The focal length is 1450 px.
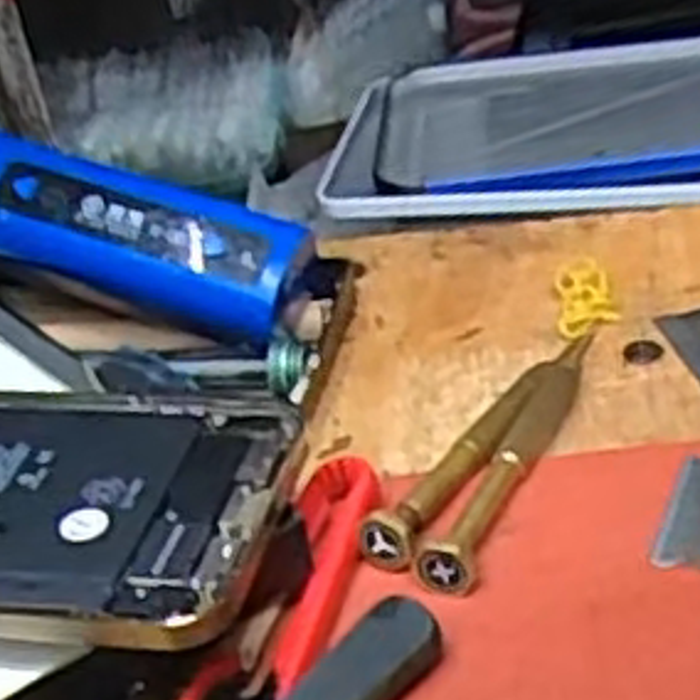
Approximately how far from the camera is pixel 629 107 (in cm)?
53.7

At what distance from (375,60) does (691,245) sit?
0.343m

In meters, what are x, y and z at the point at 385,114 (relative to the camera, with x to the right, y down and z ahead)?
(0.013, -0.088, 0.562)

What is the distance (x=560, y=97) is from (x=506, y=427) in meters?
0.218

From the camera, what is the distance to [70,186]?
0.408m

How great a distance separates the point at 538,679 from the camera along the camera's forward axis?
0.296 m

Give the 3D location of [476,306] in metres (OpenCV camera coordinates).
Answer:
(0.038, -0.012, 0.436)

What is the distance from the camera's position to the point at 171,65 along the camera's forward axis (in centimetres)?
90.3

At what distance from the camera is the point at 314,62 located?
0.811m

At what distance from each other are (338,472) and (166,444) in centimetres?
4.5

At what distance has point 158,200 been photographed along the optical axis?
0.410 metres

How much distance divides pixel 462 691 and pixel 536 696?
1.5 centimetres

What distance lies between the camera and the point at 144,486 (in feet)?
1.046

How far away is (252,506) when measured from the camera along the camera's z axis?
0.310 m

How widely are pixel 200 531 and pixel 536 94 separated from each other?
0.299m

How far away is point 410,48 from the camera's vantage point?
2.451 ft

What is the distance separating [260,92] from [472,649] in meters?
0.593

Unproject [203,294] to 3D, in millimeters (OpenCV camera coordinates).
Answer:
(-40, -15, 400)
